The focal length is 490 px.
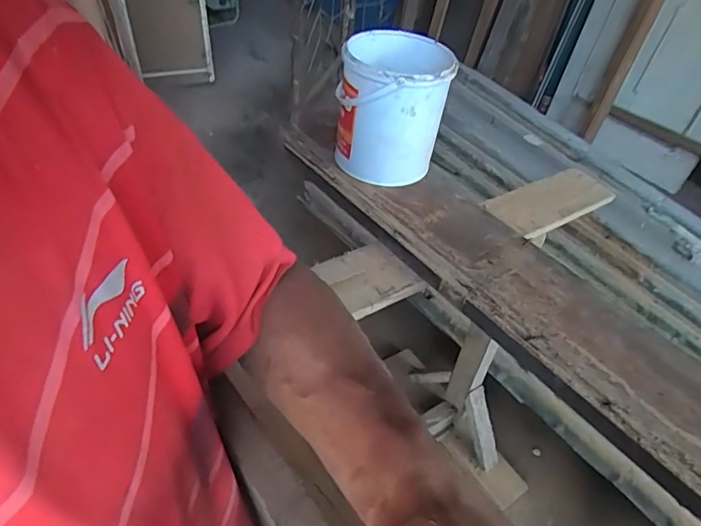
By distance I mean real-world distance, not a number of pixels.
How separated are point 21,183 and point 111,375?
78mm

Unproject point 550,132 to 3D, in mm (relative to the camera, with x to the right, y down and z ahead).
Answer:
(732, -473, 1852)

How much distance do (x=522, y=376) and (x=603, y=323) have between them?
2.401ft

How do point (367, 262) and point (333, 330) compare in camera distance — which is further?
point (367, 262)

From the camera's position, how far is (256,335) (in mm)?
334

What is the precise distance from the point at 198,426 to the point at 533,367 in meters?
0.496

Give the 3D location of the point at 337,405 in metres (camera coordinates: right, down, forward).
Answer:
(-0.007, 0.079, 0.263)

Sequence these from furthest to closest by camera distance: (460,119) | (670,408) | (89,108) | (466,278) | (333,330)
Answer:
(460,119)
(466,278)
(670,408)
(333,330)
(89,108)

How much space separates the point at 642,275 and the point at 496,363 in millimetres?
634

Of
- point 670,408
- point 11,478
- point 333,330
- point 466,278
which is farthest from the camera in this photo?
point 466,278

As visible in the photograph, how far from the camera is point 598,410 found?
579 mm

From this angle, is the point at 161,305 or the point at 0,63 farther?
the point at 161,305

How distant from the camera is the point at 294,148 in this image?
929 mm

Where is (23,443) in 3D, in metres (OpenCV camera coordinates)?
(-0.100, 0.055, 0.144)

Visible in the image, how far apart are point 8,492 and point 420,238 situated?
67.6 cm

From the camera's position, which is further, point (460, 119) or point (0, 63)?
point (460, 119)

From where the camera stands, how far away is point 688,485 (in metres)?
0.523

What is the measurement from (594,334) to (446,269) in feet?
0.711

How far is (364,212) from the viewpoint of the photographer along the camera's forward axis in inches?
31.86

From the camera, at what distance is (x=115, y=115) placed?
0.214 m

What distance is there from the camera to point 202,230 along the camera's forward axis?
0.877ft

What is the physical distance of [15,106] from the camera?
18.1 centimetres

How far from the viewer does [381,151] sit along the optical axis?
83.5 centimetres
